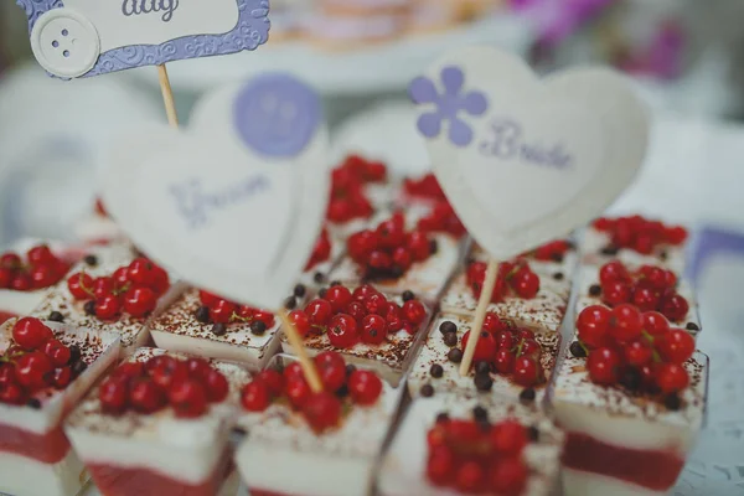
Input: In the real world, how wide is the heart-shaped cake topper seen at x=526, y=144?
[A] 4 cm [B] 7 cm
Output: [B] 7 cm
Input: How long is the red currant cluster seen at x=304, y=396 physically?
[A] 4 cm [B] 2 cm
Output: [A] 4 cm
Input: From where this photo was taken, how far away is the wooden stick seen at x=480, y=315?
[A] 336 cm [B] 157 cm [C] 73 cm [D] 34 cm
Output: [D] 34 cm
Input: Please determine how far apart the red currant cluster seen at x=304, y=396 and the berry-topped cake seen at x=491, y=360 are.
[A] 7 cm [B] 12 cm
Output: [A] 7 cm
